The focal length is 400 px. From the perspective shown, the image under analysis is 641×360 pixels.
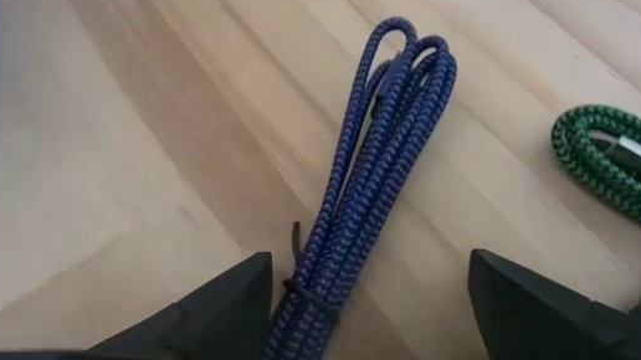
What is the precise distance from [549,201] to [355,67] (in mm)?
81

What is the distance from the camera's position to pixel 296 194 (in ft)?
0.426

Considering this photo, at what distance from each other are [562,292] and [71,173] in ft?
0.479

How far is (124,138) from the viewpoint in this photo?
14.2cm

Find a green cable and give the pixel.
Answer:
[639,170]

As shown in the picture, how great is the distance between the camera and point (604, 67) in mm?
144

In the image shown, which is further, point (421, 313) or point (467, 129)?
point (467, 129)

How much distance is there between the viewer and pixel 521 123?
136 mm

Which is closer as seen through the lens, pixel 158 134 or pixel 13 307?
pixel 13 307

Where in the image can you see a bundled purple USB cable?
(365, 185)

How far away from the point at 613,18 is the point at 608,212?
84mm

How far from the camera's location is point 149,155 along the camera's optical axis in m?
0.139

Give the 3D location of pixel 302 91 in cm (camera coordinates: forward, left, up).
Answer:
(14.7, 0.6, 3.2)

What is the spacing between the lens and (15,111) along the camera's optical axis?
149 mm

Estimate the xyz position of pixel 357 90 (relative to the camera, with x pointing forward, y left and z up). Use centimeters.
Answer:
(13.1, -1.2, 2.9)

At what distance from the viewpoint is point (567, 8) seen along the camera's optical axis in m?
0.157

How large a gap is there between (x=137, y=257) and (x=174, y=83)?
65 millimetres

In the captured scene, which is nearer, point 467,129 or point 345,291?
point 345,291

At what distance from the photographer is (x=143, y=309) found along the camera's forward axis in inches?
4.59
